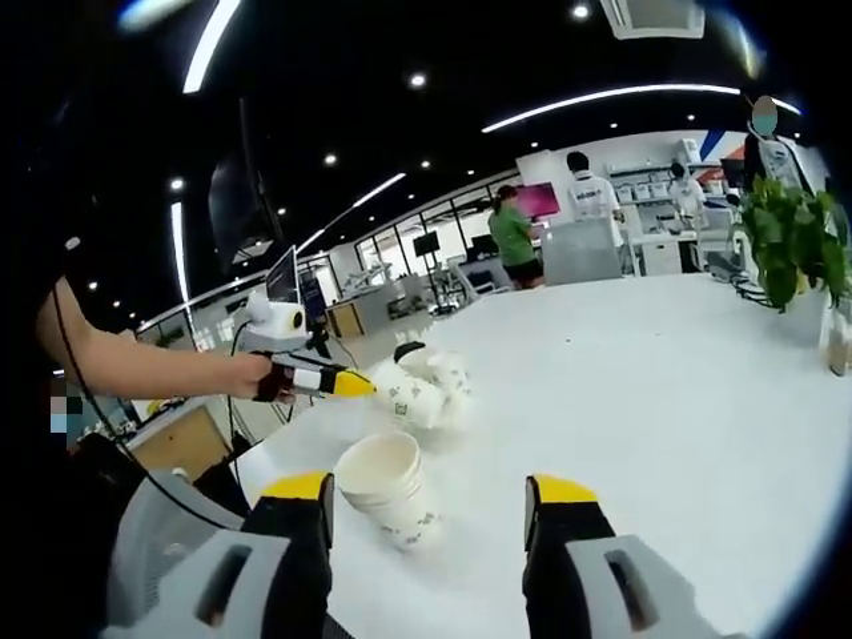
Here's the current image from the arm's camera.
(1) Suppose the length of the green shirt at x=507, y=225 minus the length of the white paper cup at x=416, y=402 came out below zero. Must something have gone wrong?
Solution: yes
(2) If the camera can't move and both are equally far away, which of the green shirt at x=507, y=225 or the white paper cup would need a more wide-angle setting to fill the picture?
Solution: the green shirt
